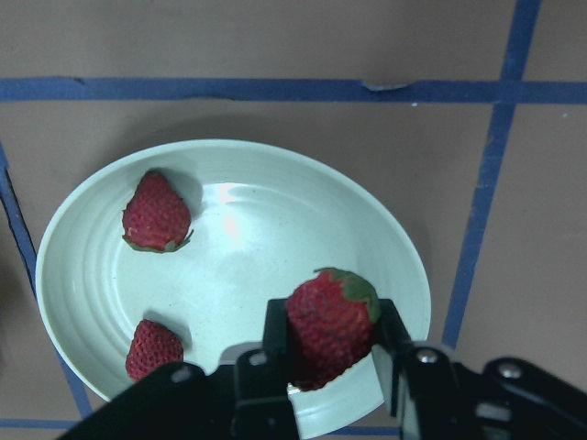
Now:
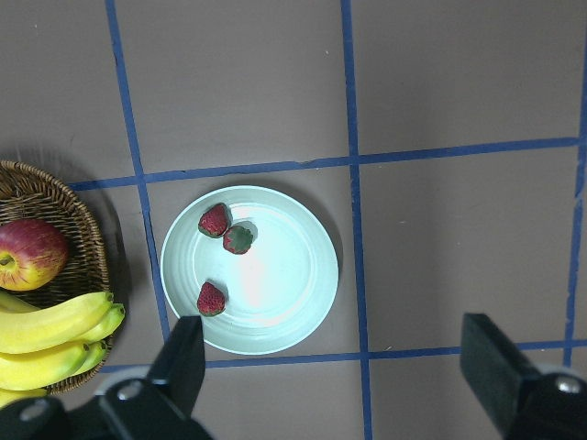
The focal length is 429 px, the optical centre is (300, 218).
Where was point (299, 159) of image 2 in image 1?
[374, 78]
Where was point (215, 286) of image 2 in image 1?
[165, 326]
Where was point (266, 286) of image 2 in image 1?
hidden
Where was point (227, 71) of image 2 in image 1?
out of view
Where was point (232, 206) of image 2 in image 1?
[203, 177]
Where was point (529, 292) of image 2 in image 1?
out of view
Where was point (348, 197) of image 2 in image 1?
[471, 177]
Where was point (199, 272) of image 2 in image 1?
[130, 300]
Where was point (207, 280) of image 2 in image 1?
[148, 316]
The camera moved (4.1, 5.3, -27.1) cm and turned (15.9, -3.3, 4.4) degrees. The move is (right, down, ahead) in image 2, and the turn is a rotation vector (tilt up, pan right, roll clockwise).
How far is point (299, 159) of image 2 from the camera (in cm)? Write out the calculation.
Match in image 1: (374, 78)
Lens distortion: small
Corrected for the turn = (374, 78) rotated by (-15.9, 3.3, -4.4) degrees = (389, 195)
Shift in x = 389 − 299 = 90 px
Pixels from centre = 389 − 300 = 89 px
Depth = (focal length × move right − pixels from centre × move ahead) / shift = (429 × 4.1 − 89 × (-27.1)) / 90 = (1758.9 − (-2411.9)) / 90 = 4170.8 / 90 = 46.3 cm
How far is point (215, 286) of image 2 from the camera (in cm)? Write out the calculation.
Match in image 1: (165, 326)
Lens distortion: small
Corrected for the turn = (165, 326) rotated by (-15.9, 3.3, -4.4) degrees = (192, 473)
Shift in y = 473 − 286 = 187 px
Pixels from centre = 473 − 218 = 255 px
Depth = (focal length × move down − pixels from centre × move ahead) / shift = (429 × 5.3 − 255 × (-27.1)) / 187 = (2273.7 − (-6910.5)) / 187 = 9184.2 / 187 = 49.1 cm
